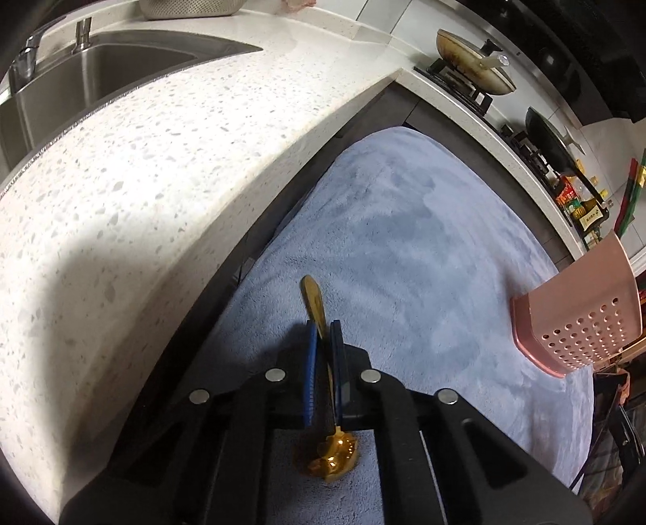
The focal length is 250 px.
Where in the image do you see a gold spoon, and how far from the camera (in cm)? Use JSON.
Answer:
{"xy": [316, 307], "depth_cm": 13.4}

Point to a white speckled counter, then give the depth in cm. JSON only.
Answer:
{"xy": [141, 182], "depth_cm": 6.8}

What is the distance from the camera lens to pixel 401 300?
15.2 cm

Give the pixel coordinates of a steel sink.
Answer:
[81,77]

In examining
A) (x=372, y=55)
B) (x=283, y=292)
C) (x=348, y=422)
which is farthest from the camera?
(x=372, y=55)

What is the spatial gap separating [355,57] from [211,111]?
1.041ft

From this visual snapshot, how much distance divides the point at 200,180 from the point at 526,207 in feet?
2.56

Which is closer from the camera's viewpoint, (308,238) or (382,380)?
(382,380)

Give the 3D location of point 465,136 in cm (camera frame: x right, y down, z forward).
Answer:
(34.7, -30.5, 47.6)

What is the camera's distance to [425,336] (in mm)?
144

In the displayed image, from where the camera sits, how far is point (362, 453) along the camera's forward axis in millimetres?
95

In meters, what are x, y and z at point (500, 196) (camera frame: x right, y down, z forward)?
(0.493, -0.183, 0.545)

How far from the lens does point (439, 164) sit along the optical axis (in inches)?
11.48

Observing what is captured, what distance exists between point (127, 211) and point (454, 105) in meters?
0.62

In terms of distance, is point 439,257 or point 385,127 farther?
point 385,127

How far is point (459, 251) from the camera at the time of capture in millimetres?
203

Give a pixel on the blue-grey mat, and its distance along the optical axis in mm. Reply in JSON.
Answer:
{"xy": [424, 242], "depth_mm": 187}

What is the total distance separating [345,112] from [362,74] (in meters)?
0.11

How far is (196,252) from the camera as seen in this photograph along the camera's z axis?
0.07 metres

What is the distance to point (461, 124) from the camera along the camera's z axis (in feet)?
1.48

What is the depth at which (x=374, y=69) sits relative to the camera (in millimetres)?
270
